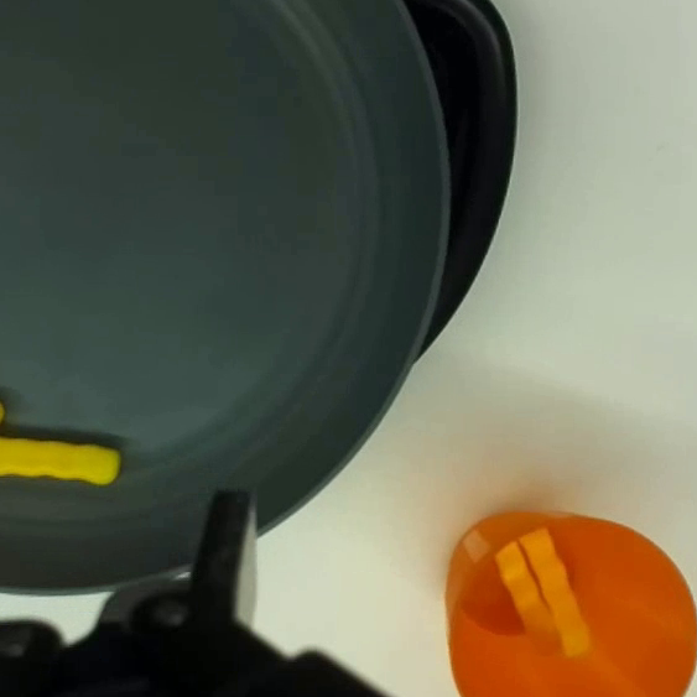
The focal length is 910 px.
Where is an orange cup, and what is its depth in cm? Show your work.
Pixel: (606, 677)
Edge pixels: (448, 619), (696, 619)
Size in pixels = 696 - 448 = 248 px
True size ≈ 7.5 cm
Distance from the camera = focal length × true size / size in pixels = 910 × 7.5 / 248 = 27.5 cm
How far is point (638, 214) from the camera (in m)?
0.34
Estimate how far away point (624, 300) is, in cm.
34.7
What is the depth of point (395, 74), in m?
0.29
